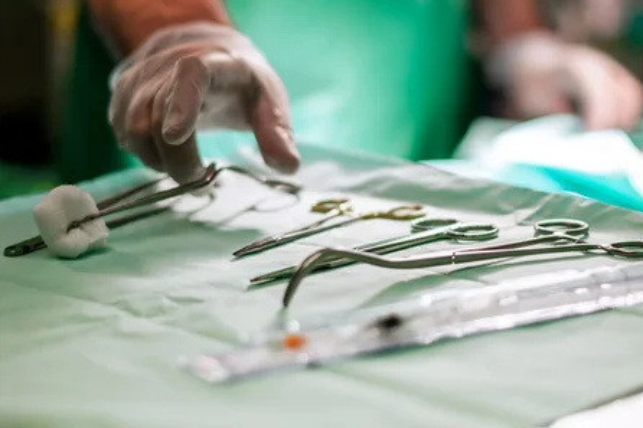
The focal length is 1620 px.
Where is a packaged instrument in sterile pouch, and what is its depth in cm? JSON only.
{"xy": [460, 316], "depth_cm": 73.3}
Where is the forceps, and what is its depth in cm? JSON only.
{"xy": [516, 248], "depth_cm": 82.8}
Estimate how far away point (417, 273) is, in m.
0.81
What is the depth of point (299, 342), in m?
0.70
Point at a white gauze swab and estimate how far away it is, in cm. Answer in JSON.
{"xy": [64, 216], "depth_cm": 85.2}
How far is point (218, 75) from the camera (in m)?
0.95
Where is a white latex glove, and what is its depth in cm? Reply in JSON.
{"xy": [198, 98], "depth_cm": 91.4}
